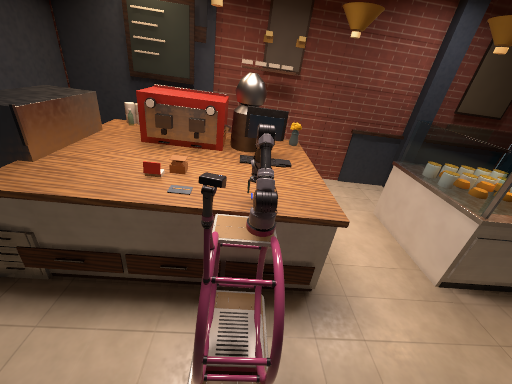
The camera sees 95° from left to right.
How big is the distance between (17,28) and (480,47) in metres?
6.635

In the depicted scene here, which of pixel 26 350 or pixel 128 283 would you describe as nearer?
pixel 26 350

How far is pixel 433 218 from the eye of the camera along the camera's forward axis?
2682mm

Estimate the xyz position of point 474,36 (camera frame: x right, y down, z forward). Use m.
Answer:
(3.444, -2.451, 3.701)

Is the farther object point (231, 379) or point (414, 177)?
point (414, 177)

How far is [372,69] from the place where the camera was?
12.724 ft

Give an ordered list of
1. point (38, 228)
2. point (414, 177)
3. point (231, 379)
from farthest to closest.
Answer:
point (414, 177), point (38, 228), point (231, 379)

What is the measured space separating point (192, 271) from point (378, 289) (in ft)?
6.214

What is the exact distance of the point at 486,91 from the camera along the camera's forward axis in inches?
157.96

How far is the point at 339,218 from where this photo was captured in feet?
6.061

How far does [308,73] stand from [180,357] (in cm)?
407.9

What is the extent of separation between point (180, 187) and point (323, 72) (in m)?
3.248

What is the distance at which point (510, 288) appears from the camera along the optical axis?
262.2cm

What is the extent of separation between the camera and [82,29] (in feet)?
11.356

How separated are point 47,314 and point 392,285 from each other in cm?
313.7

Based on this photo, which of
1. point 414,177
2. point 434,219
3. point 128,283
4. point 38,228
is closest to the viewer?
point 38,228

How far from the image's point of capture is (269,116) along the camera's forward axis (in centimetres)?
262.4

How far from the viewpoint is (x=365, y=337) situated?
77.33 inches

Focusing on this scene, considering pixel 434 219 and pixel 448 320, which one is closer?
pixel 448 320

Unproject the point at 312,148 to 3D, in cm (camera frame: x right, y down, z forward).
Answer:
(108.3, -83.4, 450.1)

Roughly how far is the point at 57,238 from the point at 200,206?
121.1cm

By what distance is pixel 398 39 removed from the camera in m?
3.686

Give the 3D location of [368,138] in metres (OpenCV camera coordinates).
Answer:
(2.109, -1.003, 4.401)
